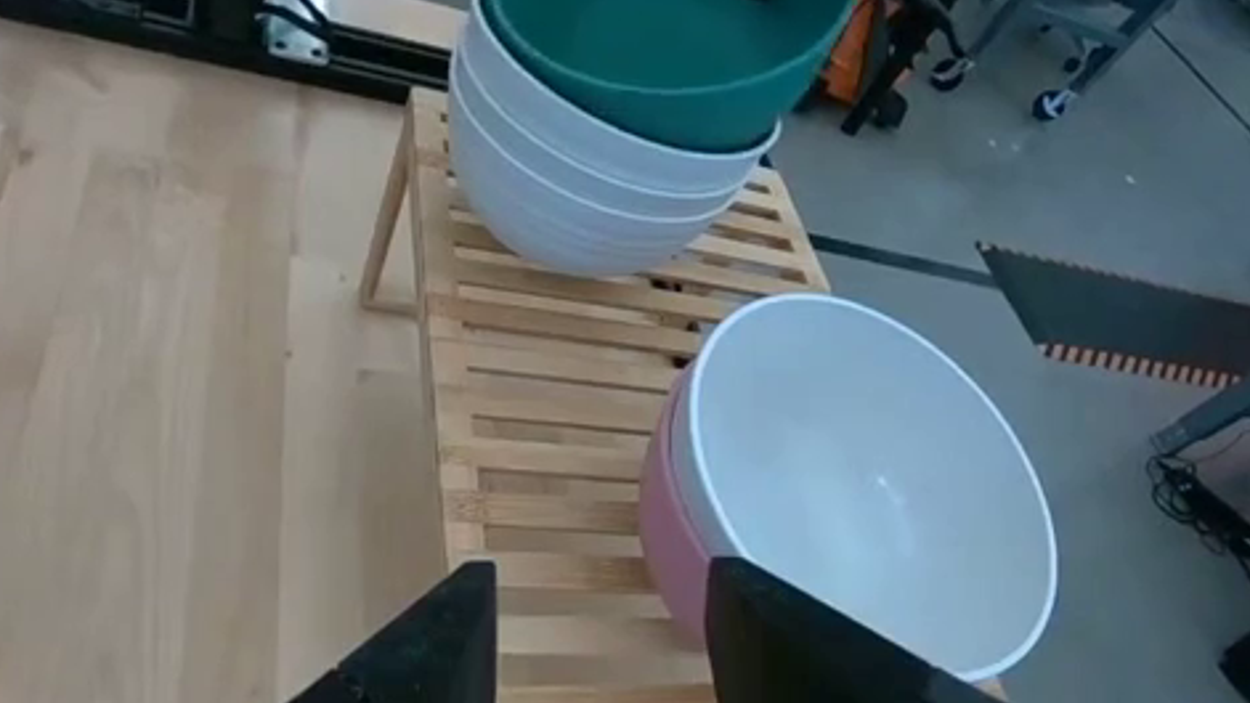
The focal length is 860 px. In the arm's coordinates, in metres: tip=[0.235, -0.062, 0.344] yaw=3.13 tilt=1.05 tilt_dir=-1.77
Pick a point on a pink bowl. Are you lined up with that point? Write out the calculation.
Pink bowl: at (675, 550)
Going straight down, the gripper lands: below the image
Error right in the image ~ 0.089 m
Error up in the image ~ 0.099 m
Image right, in the arm's axes = (cos(yaw), sin(yaw)) = (cos(3.13), sin(3.13)) = (-1.000, 0.012)
Image up, in the arm's axes = (-sin(yaw), cos(yaw)) = (-0.012, -1.000)
Move = error right * image right + error up * image up = 0.089 * (-1.000, 0.012) + 0.099 * (-0.012, -1.000) = (-0.090, -0.098) m
Target = tip + move = (0.235, -0.062) + (-0.090, -0.098) = (0.145, -0.160) m
Distance to move = sqrt((-0.090)**2 + (-0.098)**2) = 0.133 m
Lined up (within 0.02 m)? 0.133 >= 0.02, so no
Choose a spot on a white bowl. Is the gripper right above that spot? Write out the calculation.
White bowl: at (850, 465)
Going straight down, the gripper lands: below the image
Error right in the image ~ 0.176 m
Error up in the image ~ 0.156 m
Image right, in the arm's axes = (cos(yaw), sin(yaw)) = (cos(3.13), sin(3.13)) = (-1.000, 0.012)
Image up, in the arm's axes = (-sin(yaw), cos(yaw)) = (-0.012, -1.000)
Move = error right * image right + error up * image up = 0.176 * (-1.000, 0.012) + 0.156 * (-0.012, -1.000) = (-0.178, -0.154) m
Target = tip + move = (0.235, -0.062) + (-0.178, -0.154) = (0.057, -0.216) m
Distance to move = sqrt((-0.178)**2 + (-0.154)**2) = 0.235 m
Lined up (within 0.02 m)? 0.235 >= 0.02, so no
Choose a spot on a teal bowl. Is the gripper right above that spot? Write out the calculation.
Teal bowl: at (686, 59)
Going straight down, the gripper lands: below the image
Error right in the image ~ 0.103 m
Error up in the image ~ 0.353 m
Image right, in the arm's axes = (cos(yaw), sin(yaw)) = (cos(3.13), sin(3.13)) = (-1.000, 0.012)
Image up, in the arm's axes = (-sin(yaw), cos(yaw)) = (-0.012, -1.000)
Move = error right * image right + error up * image up = 0.103 * (-1.000, 0.012) + 0.353 * (-0.012, -1.000) = (-0.107, -0.352) m
Target = tip + move = (0.235, -0.062) + (-0.107, -0.352) = (0.128, -0.414) m
Distance to move = sqrt((-0.107)**2 + (-0.352)**2) = 0.368 m
Lined up (within 0.02 m)? 0.368 >= 0.02, so no
